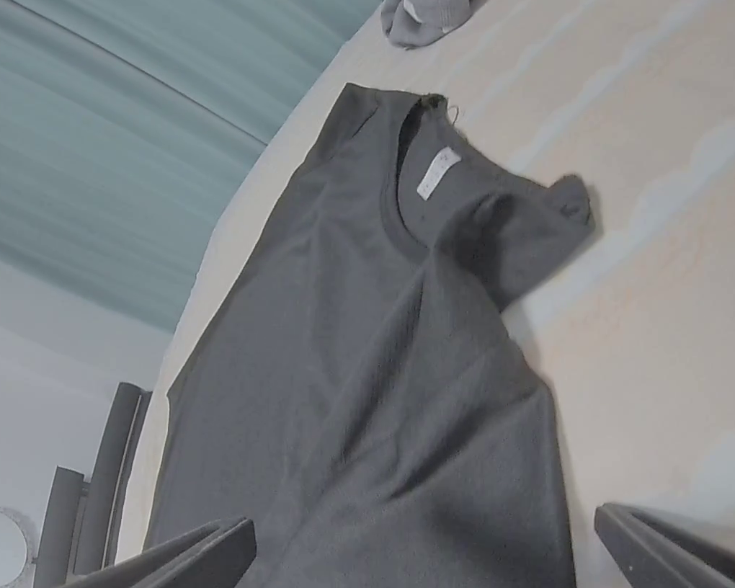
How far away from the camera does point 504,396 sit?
0.111 m

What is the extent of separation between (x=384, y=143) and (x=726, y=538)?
0.309m

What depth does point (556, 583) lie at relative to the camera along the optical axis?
7.3cm

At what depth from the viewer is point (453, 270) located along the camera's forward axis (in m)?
0.141

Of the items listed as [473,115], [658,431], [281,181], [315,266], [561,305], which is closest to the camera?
[658,431]

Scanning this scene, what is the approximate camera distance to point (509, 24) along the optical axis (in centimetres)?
24.7

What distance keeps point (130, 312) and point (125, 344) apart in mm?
240

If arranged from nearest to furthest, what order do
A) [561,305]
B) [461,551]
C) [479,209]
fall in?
[461,551]
[561,305]
[479,209]

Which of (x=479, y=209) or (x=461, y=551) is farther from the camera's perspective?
(x=479, y=209)

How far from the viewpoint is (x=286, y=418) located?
0.760 ft

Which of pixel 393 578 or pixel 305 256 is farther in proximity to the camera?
pixel 305 256

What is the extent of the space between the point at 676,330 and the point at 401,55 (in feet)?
1.576

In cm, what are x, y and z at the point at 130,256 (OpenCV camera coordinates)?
(-145.1, -25.3, 212.6)

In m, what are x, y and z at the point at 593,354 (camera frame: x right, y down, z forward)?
(0.067, 0.017, 0.098)

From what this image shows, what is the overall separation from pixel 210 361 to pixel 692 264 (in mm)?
500

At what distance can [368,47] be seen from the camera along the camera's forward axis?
0.706 metres

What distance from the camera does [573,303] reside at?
111mm

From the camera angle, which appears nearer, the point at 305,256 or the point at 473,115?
the point at 473,115

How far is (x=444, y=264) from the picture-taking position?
143 mm

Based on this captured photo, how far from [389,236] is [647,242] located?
14.8cm

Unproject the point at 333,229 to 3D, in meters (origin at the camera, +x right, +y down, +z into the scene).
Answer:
(-0.027, -0.051, 0.300)

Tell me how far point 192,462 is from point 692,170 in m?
0.466

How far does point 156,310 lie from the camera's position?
2503 millimetres
